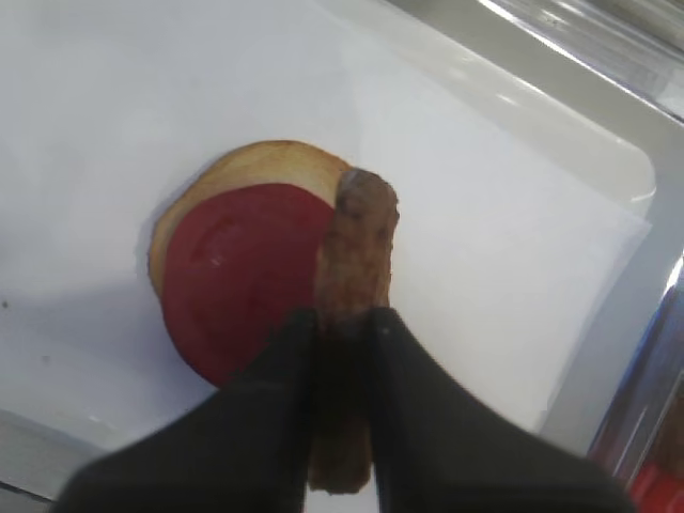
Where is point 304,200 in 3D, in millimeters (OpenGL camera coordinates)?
(-16, 15, -200)

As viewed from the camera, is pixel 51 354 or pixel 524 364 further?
pixel 524 364

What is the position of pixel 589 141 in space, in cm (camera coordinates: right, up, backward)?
(11.6, 4.7, -24.9)

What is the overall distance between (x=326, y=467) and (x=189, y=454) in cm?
6.5

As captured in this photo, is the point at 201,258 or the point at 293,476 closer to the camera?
the point at 293,476

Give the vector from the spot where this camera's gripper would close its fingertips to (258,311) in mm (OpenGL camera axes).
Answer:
(-33, -2, -78)

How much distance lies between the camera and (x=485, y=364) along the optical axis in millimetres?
248

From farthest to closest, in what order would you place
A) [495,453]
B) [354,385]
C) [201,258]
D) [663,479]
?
[663,479], [201,258], [354,385], [495,453]

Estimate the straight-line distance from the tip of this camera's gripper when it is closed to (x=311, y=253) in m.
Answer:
0.08

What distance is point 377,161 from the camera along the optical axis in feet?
0.76

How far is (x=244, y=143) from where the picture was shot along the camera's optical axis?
222 millimetres

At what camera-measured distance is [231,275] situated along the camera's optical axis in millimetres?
198

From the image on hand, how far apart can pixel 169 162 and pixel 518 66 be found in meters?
0.16

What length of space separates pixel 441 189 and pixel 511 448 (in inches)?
7.28

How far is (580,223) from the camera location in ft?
0.82

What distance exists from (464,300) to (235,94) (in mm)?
138

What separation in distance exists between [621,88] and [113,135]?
0.21 m

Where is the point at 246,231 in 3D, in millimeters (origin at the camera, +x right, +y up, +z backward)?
(-37, 3, -197)

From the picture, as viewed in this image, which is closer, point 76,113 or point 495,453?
point 495,453

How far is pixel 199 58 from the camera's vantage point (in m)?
0.22

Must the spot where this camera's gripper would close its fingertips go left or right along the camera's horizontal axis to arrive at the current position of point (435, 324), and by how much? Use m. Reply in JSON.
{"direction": "right", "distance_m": 0.042}

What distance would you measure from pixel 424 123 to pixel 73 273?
0.532ft

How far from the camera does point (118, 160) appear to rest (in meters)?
0.21

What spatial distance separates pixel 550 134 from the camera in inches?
9.68

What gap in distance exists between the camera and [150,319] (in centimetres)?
22.0

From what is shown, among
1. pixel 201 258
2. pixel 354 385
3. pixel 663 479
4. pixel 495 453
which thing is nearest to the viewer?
pixel 495 453

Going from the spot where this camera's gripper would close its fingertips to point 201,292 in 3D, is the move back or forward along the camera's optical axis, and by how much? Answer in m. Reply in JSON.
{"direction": "forward", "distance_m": 0.074}
